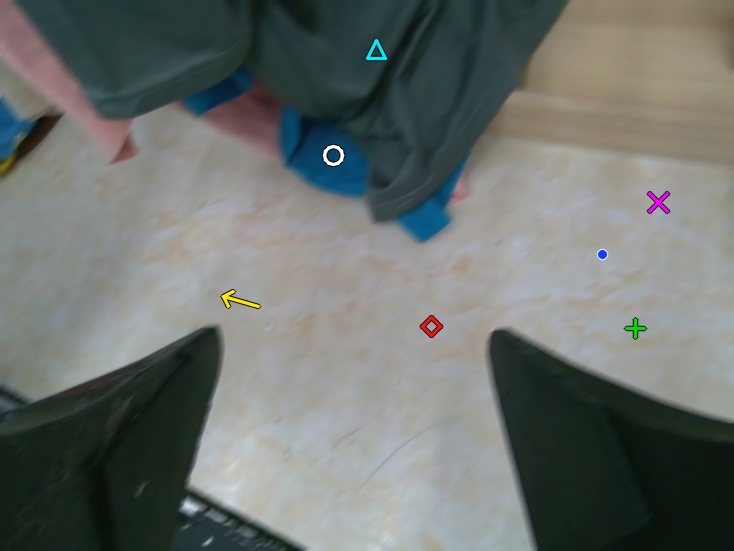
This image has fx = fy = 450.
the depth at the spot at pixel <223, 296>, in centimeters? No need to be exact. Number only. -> 47
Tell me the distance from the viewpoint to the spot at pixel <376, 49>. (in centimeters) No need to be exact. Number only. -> 40
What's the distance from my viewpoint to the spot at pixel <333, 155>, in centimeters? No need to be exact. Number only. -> 44
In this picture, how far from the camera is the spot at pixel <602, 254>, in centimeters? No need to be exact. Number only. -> 39
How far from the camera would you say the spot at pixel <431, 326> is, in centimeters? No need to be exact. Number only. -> 41
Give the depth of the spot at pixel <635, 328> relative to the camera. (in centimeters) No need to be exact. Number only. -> 36
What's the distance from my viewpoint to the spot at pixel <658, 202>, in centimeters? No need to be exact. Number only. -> 39
